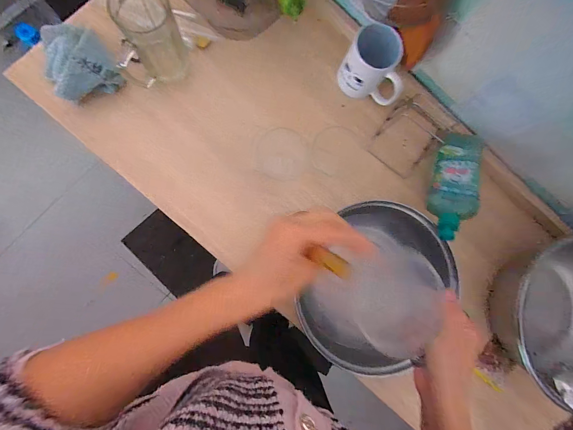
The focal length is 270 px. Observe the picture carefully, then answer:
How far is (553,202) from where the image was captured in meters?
0.558

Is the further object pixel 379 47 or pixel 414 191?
pixel 414 191

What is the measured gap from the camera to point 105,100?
1.537ft

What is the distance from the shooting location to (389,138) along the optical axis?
52.3 centimetres

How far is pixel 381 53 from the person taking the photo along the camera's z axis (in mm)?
456

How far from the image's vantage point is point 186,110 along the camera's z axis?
0.496 metres

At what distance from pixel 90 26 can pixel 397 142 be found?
1.880 feet

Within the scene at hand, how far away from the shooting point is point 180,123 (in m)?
0.491

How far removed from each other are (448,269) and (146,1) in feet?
2.038

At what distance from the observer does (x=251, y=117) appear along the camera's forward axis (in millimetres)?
511

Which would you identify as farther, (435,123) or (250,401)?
(435,123)

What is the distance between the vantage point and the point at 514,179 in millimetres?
508

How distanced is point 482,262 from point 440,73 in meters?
0.359

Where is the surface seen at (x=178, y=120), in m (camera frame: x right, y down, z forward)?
(-0.196, -0.170, 0.491)

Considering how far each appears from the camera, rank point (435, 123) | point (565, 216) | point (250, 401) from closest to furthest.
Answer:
point (250, 401)
point (435, 123)
point (565, 216)

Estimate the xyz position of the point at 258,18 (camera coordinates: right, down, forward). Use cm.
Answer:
(-5.4, -37.5, 51.8)

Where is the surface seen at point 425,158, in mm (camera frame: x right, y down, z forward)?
(261, -105, 510)

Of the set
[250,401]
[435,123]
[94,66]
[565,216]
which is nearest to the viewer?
[250,401]

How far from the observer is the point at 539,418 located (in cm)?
46.4

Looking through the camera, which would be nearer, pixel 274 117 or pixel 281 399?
pixel 281 399

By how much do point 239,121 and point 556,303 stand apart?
0.740 m

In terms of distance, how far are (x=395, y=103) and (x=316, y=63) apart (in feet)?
0.556

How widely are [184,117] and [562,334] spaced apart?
0.866 meters
